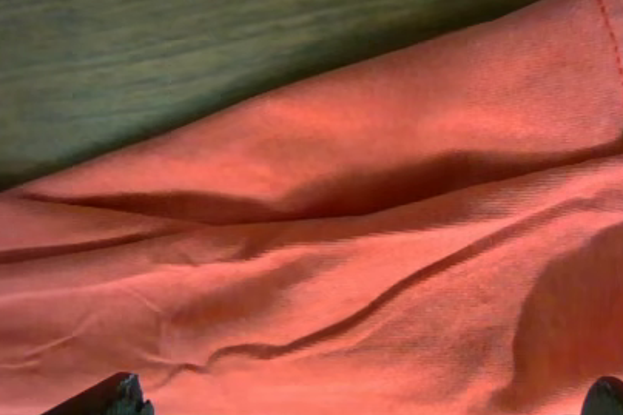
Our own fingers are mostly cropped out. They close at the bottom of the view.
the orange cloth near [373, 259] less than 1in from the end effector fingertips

no

